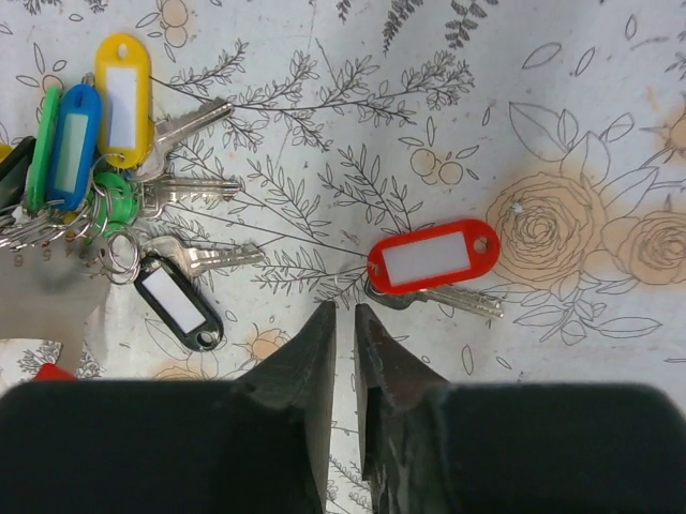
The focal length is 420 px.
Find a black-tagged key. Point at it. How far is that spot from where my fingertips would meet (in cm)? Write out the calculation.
Where the fingertips would meet: pixel (344, 314), depth ~ 14.9 cm
Black-tagged key: pixel (167, 291), depth ~ 17.7 cm
Forward = object depth - fingertip depth = 17.7 - 14.9 = 2.8 cm
Right of the fingertips ~ -7.5 cm
Down from the fingertips ~ -0.6 cm
Distance = sqrt(forward**2 + right**2 + down**2) = sqrt(2.8**2 + (-7.5)**2 + (-0.6)**2) = 8.0 cm
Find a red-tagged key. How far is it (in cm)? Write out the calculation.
Pixel: (453, 252)
Edges: (369, 273), (498, 241)
Size in the image = sqrt((498 - 369)**2 + (273 - 241)**2) = 133 px
True size ~ 4.8 cm
Distance from the camera = focal length * true size / size in the image = 420 * 4.8 / 133 = 15.2 cm
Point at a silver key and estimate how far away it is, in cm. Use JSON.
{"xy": [169, 131], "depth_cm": 16.1}
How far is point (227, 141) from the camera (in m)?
0.159
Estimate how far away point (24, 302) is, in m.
0.148
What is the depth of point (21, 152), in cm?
15.0
